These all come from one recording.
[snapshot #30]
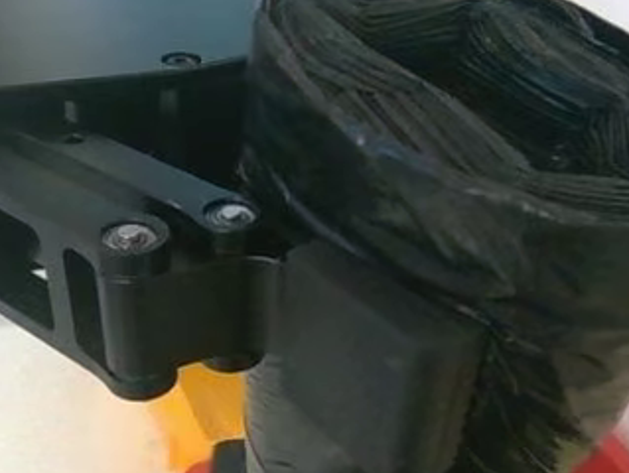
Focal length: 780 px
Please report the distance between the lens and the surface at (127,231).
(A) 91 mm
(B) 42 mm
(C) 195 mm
(A) 91 mm
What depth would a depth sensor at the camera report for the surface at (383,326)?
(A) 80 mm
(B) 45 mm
(A) 80 mm
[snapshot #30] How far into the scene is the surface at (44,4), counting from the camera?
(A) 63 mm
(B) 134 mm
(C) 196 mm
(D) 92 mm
(B) 134 mm
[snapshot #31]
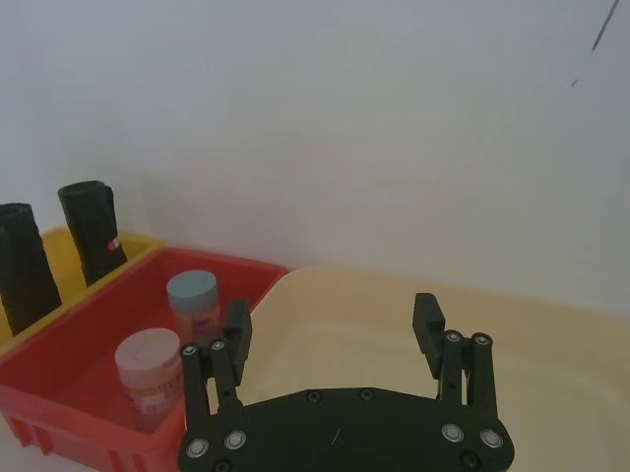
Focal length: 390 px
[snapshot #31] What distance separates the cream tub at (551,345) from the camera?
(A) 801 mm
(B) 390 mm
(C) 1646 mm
(B) 390 mm
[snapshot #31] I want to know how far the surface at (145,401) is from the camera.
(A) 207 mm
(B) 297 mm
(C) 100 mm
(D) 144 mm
(B) 297 mm
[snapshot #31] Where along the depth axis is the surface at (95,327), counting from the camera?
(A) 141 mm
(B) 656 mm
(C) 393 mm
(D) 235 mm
(C) 393 mm
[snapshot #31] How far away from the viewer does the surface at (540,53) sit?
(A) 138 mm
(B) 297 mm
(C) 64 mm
(B) 297 mm
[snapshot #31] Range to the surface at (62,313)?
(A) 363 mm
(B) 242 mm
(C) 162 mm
(A) 363 mm
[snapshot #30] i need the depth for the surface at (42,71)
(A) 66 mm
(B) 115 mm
(B) 115 mm
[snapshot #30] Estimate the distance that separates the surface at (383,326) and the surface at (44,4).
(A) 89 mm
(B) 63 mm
(A) 89 mm
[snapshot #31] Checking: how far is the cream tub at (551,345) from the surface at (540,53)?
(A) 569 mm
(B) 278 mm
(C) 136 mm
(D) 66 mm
(B) 278 mm
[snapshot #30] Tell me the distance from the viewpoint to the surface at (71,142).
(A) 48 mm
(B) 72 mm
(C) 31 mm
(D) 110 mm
(D) 110 mm
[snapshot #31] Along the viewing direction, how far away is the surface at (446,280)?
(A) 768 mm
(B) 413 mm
(B) 413 mm
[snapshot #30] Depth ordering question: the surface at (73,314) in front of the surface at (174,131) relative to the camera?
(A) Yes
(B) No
(A) Yes
